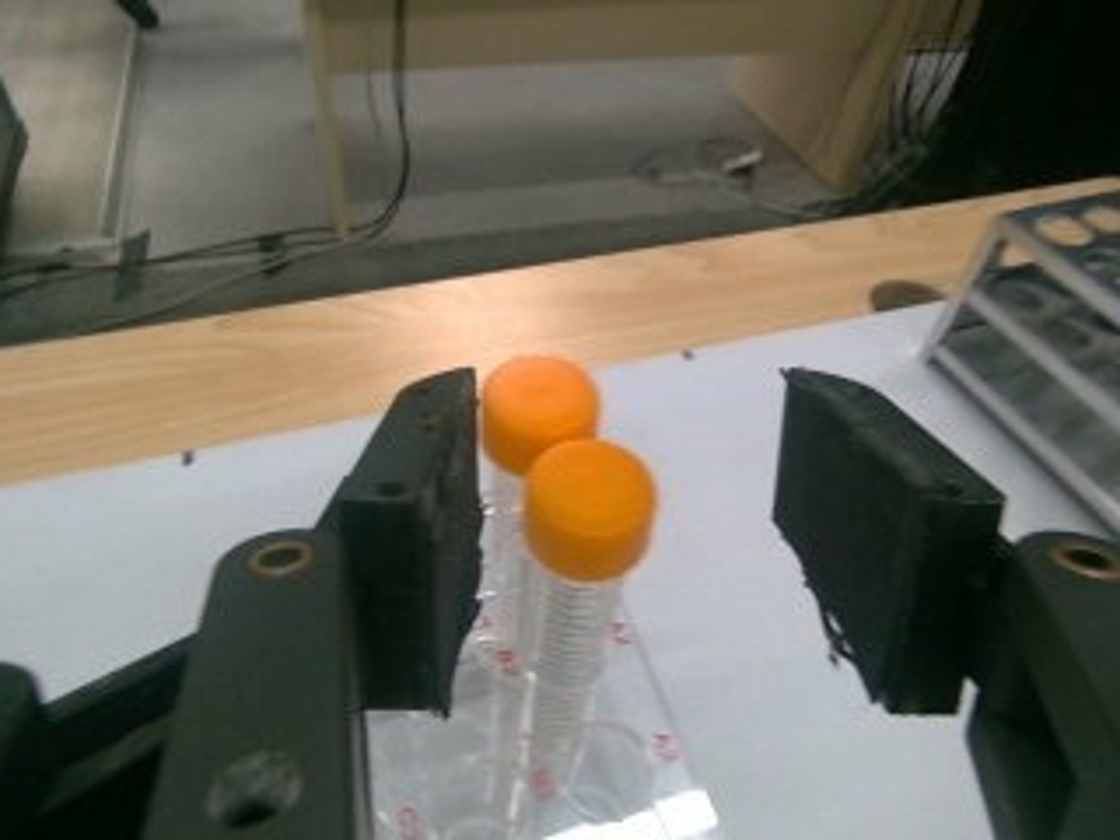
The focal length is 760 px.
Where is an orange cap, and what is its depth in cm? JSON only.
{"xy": [593, 488], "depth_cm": 10.6}
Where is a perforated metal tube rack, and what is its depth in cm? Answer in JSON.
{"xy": [1111, 337], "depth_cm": 27.2}
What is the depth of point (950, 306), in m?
0.311
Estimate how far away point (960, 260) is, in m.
0.429
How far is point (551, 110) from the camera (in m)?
2.041
